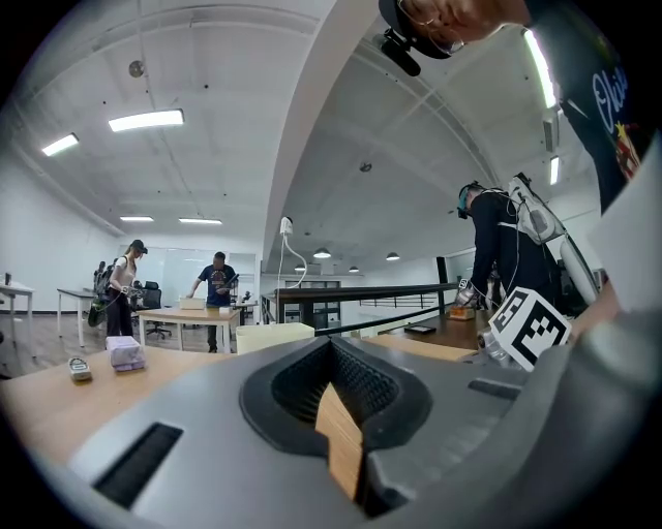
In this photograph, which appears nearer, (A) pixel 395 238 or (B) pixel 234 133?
(B) pixel 234 133

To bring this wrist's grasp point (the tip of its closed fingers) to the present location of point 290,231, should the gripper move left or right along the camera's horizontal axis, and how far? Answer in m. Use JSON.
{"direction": "left", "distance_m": 0.231}

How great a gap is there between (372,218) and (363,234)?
1123 millimetres

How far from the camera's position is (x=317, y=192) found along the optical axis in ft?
12.02

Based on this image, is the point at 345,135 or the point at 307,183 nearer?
the point at 345,135

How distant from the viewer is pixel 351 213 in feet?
15.01

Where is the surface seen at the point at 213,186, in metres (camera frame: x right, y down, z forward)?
(-2.970, -1.950, 3.269)

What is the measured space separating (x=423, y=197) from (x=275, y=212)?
3931 mm

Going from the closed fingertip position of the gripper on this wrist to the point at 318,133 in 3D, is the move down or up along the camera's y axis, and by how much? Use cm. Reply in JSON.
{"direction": "up", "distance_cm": 219.1}

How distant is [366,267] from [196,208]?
694.5 centimetres

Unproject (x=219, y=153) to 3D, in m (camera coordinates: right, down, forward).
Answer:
(-2.179, -2.179, 2.375)

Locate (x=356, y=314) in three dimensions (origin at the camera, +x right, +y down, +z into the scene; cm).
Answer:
(144.5, 275.7, 775.0)

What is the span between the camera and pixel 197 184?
3048 mm

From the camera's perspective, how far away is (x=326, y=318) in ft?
26.10

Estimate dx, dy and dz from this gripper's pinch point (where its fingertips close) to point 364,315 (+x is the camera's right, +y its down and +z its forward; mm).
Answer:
(1874, 2770, 7627)

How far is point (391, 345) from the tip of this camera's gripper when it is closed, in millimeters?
629

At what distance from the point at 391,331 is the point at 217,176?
14.557 ft

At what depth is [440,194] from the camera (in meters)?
3.58

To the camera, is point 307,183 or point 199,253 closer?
point 307,183

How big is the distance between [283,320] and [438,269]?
690.0 cm

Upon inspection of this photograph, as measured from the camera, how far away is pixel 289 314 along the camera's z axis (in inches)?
305.37

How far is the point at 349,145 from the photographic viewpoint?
240.7 cm

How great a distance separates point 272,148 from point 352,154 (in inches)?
60.16

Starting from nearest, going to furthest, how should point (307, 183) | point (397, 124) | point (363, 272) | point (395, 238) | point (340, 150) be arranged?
point (397, 124) < point (340, 150) < point (307, 183) < point (395, 238) < point (363, 272)

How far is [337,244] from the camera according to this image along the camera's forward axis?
6.74 metres

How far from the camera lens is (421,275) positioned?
19.545ft

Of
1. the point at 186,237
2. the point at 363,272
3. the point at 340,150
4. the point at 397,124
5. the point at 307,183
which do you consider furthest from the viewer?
the point at 363,272
